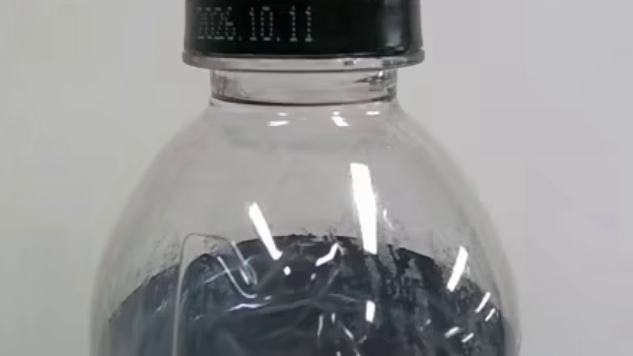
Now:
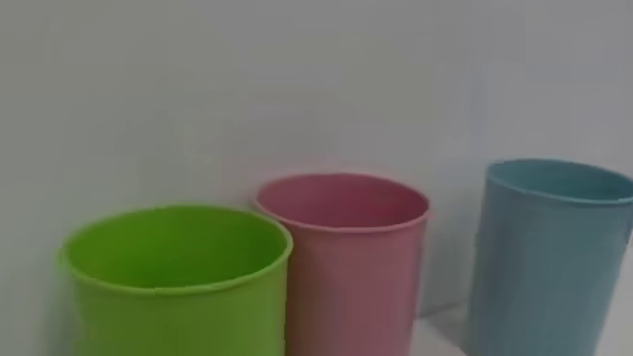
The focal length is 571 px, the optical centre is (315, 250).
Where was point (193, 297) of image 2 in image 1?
out of view
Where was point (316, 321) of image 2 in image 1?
out of view
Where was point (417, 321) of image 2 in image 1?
out of view
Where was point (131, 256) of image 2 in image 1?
out of view
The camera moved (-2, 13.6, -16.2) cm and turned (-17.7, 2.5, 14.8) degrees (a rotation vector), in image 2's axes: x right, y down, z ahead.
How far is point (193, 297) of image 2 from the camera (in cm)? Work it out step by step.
In image 1: out of view, so can't triangulate
Depth by eye ≈ 35.3 cm
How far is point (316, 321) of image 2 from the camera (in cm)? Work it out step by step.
In image 1: out of view, so can't triangulate
Depth by eye ≈ 49.3 cm
